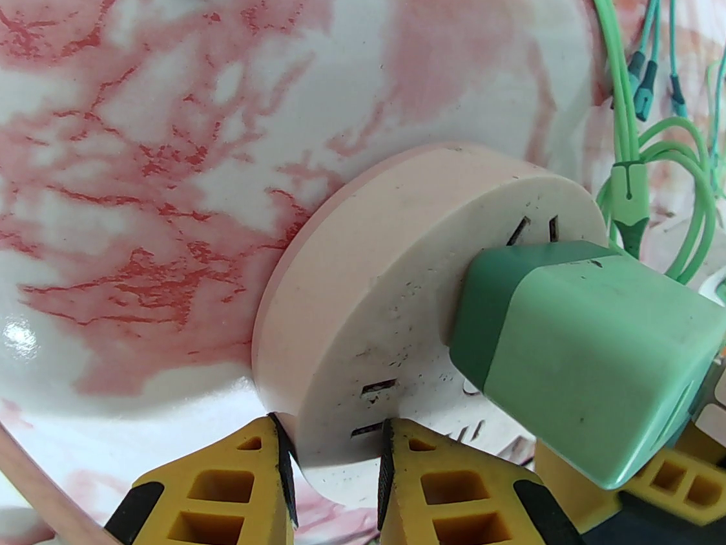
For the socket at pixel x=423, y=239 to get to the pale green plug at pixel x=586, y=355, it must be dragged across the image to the right.
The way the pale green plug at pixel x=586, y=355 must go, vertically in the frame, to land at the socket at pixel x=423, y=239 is up.
